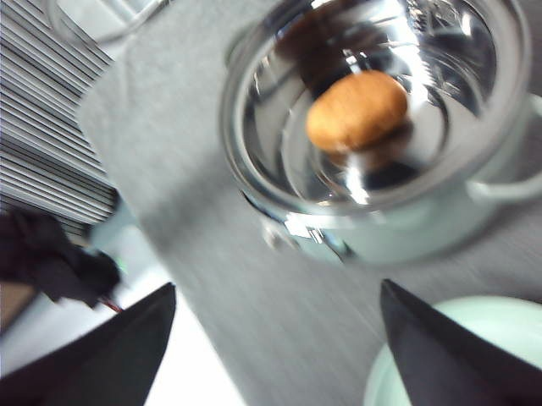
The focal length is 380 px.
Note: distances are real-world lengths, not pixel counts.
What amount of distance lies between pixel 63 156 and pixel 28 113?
0.213 meters

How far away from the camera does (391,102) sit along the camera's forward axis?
0.324 meters

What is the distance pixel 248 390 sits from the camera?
38.5 cm

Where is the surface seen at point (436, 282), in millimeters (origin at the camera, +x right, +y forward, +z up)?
(141, 344, -72)

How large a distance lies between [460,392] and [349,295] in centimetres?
29.8

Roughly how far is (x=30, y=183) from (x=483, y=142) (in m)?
1.673

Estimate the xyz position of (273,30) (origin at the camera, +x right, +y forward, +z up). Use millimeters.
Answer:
(-4, 358, 159)

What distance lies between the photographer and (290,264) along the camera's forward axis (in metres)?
0.413

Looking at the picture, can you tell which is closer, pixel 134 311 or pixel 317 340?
pixel 134 311

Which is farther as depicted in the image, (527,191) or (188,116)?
(188,116)

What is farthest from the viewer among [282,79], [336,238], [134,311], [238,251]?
[238,251]

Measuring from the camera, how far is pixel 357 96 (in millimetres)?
324

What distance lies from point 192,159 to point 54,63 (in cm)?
115.9

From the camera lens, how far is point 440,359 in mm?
88

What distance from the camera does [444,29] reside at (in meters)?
0.316

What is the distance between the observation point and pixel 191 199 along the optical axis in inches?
20.08

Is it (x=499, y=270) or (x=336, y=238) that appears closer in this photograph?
(x=336, y=238)

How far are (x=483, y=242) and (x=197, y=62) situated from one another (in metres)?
0.482

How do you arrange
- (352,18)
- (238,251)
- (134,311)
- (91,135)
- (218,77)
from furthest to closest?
(91,135) > (218,77) > (238,251) > (352,18) > (134,311)

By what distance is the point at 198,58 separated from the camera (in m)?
0.609

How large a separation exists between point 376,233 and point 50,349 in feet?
1.632

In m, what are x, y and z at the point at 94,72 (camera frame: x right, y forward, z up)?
(-0.704, 1.473, 0.497)

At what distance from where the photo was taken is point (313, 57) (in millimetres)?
392
